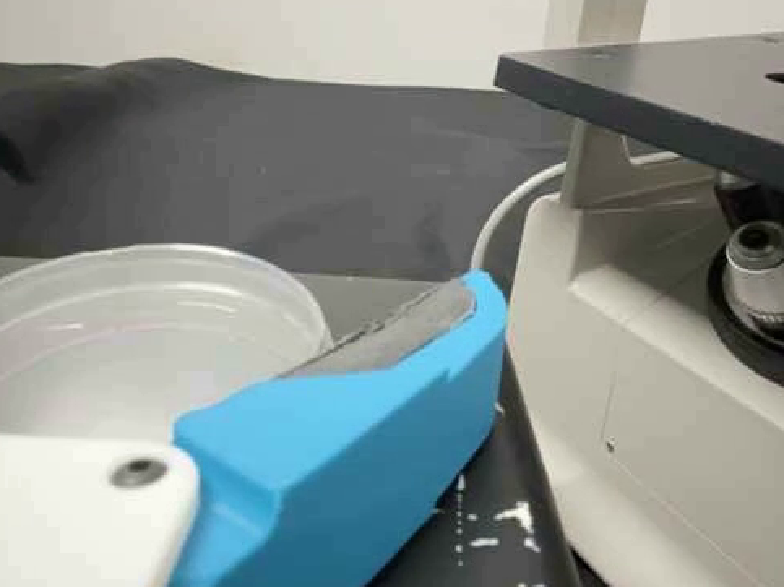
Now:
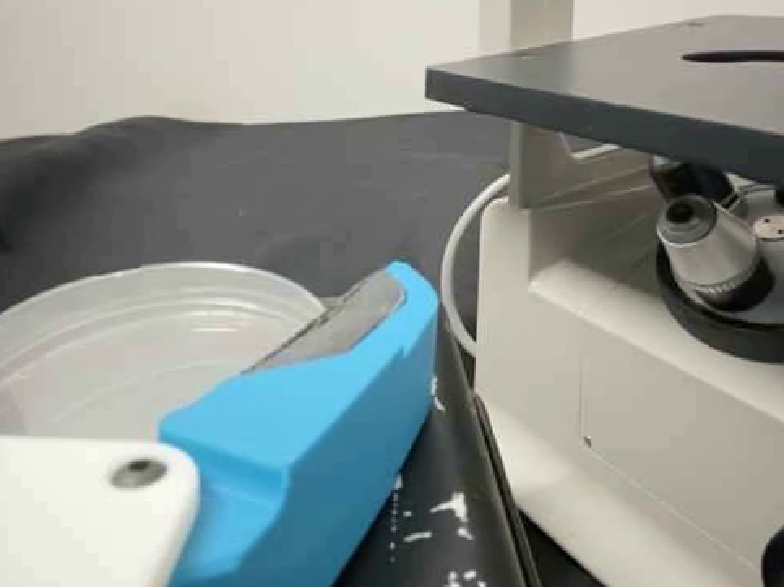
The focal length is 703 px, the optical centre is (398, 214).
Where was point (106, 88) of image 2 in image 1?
[134, 24]
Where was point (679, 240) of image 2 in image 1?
[748, 266]
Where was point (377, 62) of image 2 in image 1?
[411, 31]
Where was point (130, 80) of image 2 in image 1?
[159, 19]
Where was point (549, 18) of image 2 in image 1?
[623, 16]
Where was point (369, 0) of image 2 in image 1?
out of view
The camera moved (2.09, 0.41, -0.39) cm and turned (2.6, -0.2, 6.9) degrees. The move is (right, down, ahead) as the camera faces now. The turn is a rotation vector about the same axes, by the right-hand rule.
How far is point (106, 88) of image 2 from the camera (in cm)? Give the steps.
Match in image 1: (134, 24)
Lens distortion: small
Corrected for the turn = (134, 24) rotated by (-2.6, 0.2, -6.9) degrees = (121, 90)
Parallax in x = 121 - 106 = 15 px
Pixels from centre = 121 - 398 = -277 px
Depth = (focal length × move right - pixels from centre × move ahead) / parallax = (703 × 2.09 - (-277) × (-0.39)) / 15 = (1469.27 - 108.03) / 15 = 1361.24 / 15 = 90.7 cm
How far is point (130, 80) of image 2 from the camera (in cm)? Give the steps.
Match in image 1: (159, 19)
Lens distortion: small
Corrected for the turn = (159, 19) rotated by (-2.6, 0.2, -6.9) degrees = (145, 83)
Parallax in x = 145 - 130 = 15 px
Pixels from centre = 145 - 398 = -253 px
Depth = (focal length × move right - pixels from centre × move ahead) / parallax = (703 × 2.09 - (-253) × (-0.39)) / 15 = (1469.27 - 98.67) / 15 = 1370.6 / 15 = 91.4 cm
